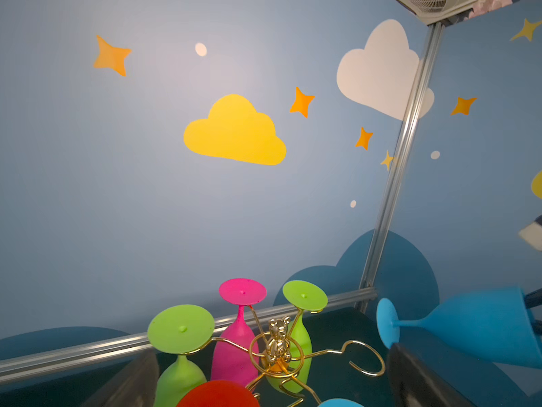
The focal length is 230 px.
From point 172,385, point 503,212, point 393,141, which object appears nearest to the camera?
point 172,385

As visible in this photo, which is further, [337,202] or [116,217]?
[337,202]

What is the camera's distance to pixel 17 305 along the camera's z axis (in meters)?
0.429

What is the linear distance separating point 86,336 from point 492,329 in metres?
0.730

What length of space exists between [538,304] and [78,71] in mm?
708

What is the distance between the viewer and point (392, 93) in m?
0.742

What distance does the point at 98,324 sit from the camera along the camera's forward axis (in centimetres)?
50.0

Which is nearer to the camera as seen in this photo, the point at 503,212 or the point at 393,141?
the point at 503,212

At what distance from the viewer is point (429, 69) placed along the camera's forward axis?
29.79 inches

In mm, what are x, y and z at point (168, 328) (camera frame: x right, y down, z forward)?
(-123, 139, 260)

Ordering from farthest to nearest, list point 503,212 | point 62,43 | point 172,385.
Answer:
point 503,212, point 62,43, point 172,385

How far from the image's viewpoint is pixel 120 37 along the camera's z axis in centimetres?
41.9

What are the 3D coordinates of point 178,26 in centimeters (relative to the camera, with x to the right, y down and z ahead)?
(-17.1, -29.9, 45.2)

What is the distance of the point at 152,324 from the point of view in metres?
0.260

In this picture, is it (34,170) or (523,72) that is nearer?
(34,170)

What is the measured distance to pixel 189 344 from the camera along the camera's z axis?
0.243 meters

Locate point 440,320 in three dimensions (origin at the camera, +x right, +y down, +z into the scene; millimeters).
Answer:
(232, 150, 299)

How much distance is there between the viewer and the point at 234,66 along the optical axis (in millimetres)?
510

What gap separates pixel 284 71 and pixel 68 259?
1.961 ft

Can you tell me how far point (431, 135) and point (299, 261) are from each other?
1.832ft

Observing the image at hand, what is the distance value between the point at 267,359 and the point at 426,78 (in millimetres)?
888

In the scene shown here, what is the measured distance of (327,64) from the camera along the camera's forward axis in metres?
0.612

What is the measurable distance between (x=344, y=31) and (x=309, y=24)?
4.23 inches
